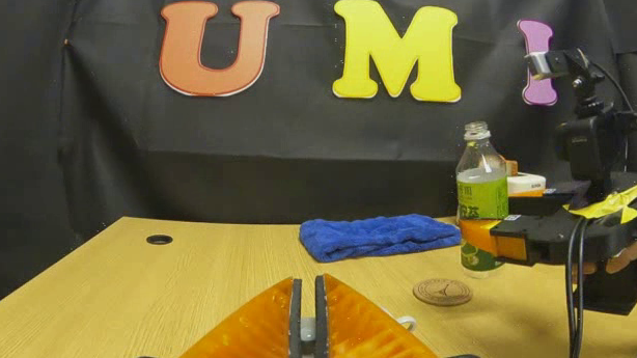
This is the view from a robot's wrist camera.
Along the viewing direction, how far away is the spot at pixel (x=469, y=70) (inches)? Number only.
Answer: 30.1
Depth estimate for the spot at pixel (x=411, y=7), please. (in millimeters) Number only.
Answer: 744
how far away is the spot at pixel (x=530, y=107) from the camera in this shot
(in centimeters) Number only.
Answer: 78.3
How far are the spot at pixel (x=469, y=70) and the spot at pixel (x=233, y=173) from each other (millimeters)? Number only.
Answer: 667
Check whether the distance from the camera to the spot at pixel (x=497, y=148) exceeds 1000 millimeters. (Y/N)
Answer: N
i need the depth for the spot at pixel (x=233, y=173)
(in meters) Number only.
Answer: 0.736
